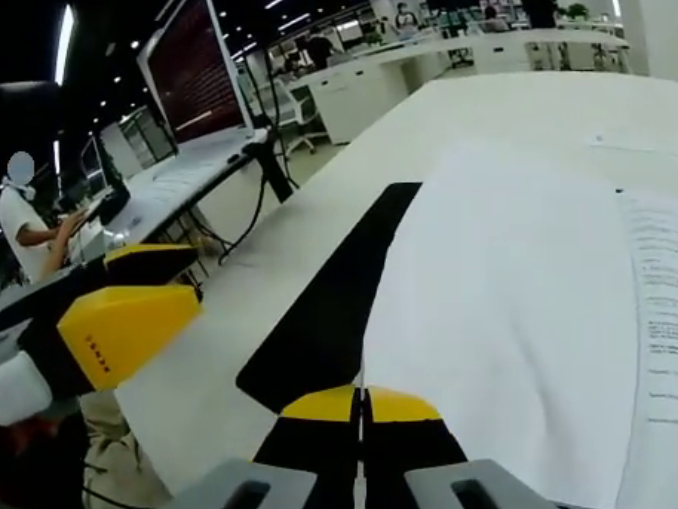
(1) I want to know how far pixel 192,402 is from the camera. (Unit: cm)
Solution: 24.7 cm
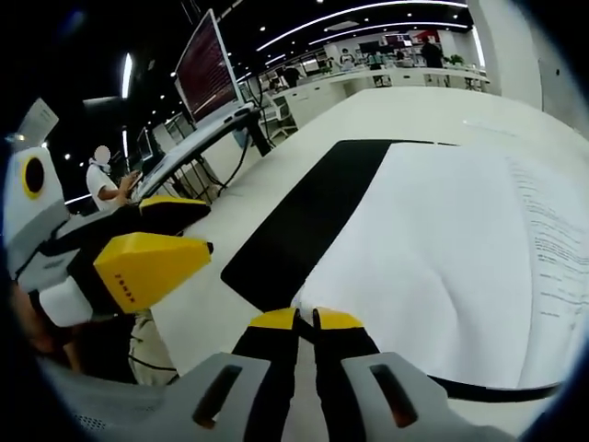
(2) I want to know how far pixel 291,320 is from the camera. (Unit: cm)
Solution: 9.2 cm
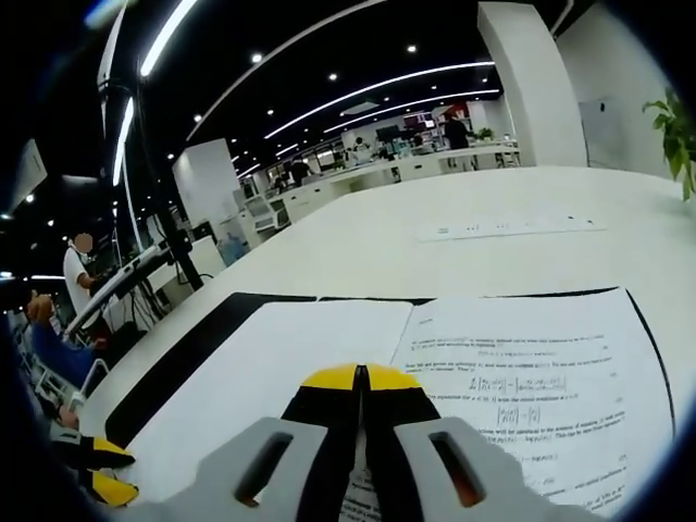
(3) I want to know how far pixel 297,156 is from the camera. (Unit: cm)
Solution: 522.7 cm
